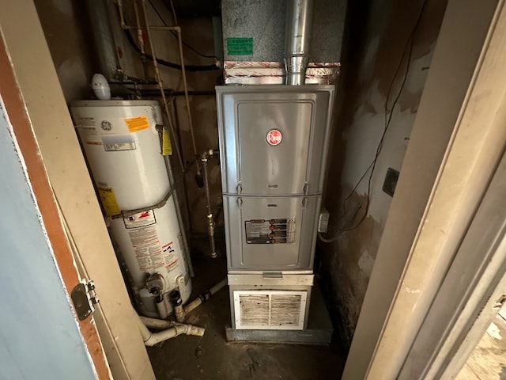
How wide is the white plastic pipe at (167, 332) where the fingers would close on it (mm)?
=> 56 millimetres
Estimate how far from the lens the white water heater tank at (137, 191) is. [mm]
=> 1284 millimetres
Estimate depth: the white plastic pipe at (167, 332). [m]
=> 1.412 metres
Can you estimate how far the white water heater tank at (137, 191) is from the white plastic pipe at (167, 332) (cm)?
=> 78.9 centimetres
